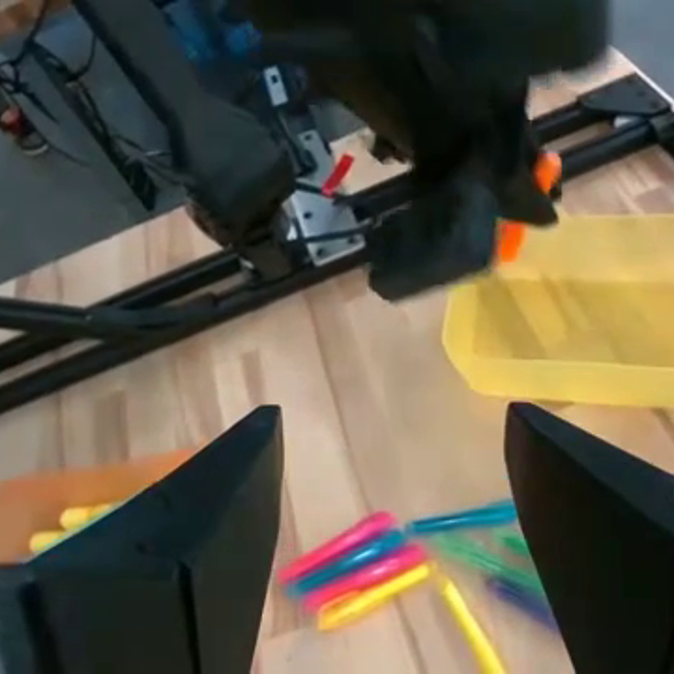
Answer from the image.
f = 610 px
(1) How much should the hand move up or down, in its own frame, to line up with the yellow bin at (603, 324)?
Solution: Down 0.103 metres
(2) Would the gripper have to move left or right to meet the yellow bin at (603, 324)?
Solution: Right
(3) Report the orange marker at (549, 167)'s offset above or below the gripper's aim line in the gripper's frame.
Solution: Up 0.024 metres
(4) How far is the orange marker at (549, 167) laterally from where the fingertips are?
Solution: Right 0.094 metres
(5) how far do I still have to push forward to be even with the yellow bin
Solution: 0.341 metres
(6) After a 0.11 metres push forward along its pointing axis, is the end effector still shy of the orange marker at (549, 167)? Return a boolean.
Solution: True
